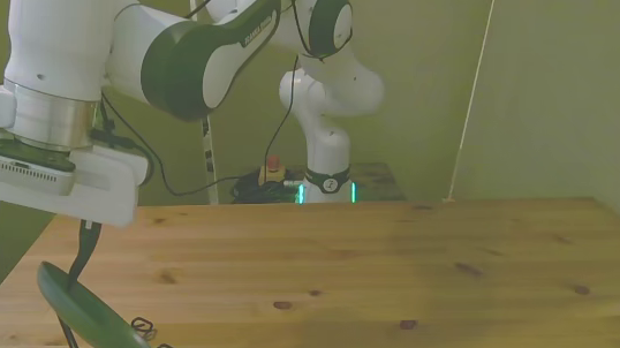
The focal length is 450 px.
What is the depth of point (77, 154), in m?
0.45
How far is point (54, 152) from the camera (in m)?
0.44
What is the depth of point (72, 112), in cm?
42.0
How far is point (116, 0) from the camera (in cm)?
44.0
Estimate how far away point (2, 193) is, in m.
0.46
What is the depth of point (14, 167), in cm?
45.0
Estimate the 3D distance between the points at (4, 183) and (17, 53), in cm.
13.1
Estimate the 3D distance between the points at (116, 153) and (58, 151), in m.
0.06
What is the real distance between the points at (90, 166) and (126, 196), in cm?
4.6
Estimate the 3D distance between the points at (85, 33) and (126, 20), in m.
0.06
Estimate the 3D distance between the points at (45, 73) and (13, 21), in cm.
4.8
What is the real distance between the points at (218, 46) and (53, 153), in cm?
19.2
